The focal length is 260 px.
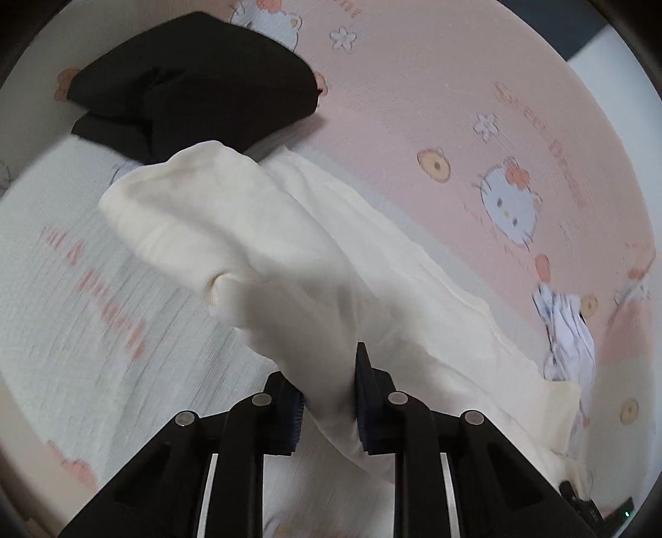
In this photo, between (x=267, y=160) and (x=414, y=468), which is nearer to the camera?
(x=414, y=468)

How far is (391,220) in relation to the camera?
265 millimetres

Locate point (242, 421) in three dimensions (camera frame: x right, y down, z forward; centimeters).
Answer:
(-2.5, 4.0, 6.1)

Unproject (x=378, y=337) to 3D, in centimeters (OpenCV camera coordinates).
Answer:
(3.8, 4.4, 19.1)

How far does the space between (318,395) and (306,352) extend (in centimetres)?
1.8

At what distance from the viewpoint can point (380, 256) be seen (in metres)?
0.230

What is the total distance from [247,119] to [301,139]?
9.6 centimetres

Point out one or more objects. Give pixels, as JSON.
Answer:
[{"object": "cream garment", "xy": [289, 257]}]

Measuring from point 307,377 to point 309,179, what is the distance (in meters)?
0.200

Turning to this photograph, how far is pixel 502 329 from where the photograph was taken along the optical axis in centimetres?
26.9

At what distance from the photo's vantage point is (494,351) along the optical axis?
25.0 cm

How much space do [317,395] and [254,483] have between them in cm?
4.8

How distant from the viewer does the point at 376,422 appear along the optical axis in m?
0.068

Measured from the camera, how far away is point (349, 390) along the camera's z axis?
9.3 centimetres

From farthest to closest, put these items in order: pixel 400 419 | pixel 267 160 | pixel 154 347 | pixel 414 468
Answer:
pixel 267 160
pixel 154 347
pixel 400 419
pixel 414 468

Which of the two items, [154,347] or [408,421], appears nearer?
[408,421]

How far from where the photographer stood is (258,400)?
0.237 feet

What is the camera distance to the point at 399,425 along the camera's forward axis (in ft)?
0.216
